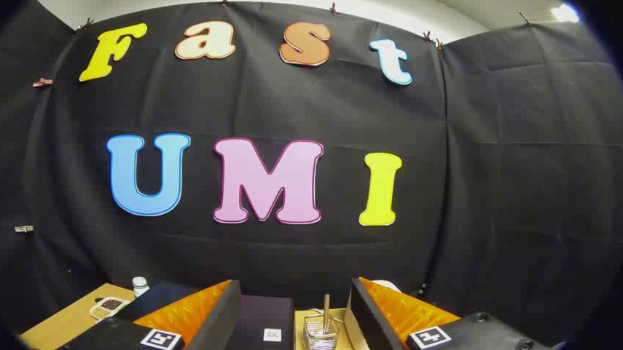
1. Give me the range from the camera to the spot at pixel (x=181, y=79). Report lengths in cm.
70.1cm
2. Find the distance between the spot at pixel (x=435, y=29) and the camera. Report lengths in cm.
107.9cm
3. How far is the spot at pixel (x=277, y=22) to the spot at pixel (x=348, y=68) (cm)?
37.6cm
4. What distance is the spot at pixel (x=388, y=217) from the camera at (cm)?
88.4cm
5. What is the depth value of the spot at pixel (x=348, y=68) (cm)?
86.5cm
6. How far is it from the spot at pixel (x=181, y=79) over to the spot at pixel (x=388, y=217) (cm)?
97.8cm
